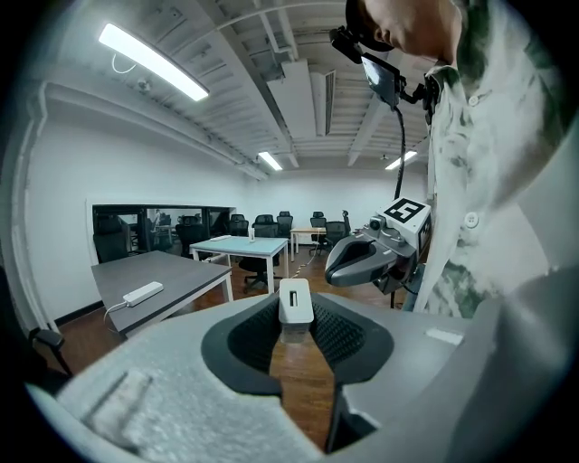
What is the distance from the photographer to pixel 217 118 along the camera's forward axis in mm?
1770

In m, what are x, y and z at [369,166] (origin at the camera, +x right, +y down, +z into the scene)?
(2.254, -1.775, 3.350)

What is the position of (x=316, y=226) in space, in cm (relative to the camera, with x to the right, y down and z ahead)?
(70.5, -7.5, 362.8)

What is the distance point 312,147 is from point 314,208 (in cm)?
162.0

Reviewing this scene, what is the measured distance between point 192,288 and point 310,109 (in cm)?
218.2

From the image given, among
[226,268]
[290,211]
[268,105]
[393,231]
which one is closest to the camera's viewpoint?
[393,231]

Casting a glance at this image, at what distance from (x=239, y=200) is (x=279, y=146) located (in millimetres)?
1911

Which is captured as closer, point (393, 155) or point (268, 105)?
point (268, 105)

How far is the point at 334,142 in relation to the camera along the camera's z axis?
274.1cm

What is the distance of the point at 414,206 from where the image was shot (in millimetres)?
163

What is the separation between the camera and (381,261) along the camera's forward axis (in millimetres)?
152

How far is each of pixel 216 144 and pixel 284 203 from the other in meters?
2.43

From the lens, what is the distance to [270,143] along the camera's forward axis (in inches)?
110.81

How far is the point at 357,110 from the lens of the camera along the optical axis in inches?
63.57

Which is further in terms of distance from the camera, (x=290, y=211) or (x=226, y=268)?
(x=290, y=211)

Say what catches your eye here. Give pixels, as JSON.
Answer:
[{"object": "small white charger", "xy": [297, 301]}]

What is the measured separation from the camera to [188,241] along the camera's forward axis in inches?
71.70

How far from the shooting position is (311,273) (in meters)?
2.31
